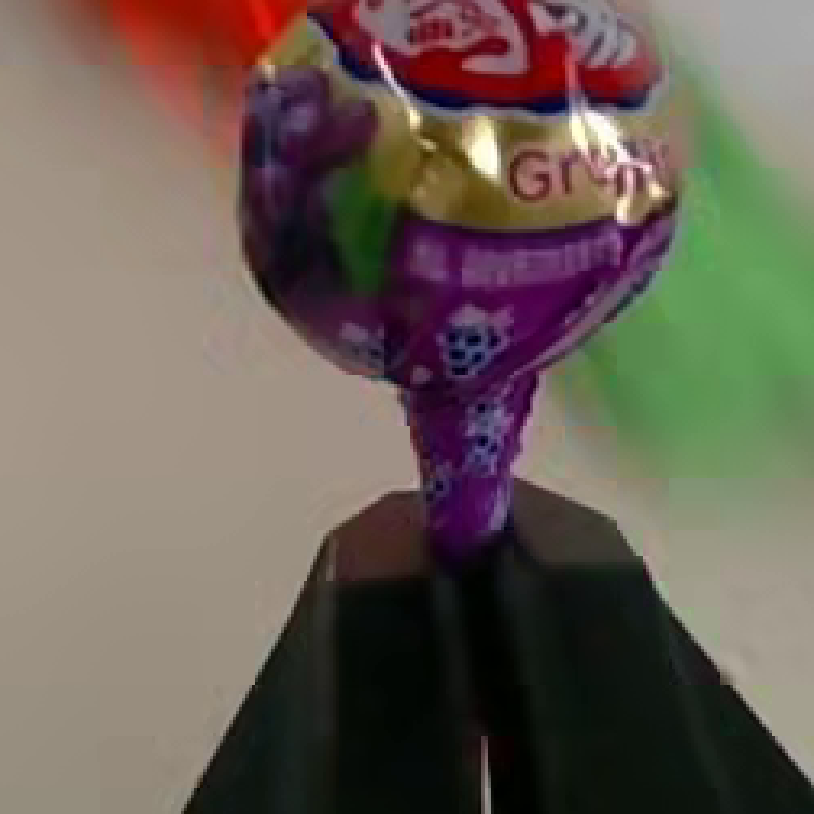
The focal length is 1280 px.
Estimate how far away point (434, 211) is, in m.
0.08
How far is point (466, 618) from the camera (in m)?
0.08
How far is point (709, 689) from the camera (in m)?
0.07
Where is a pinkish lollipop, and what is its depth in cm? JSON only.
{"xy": [463, 121], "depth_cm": 7.8}
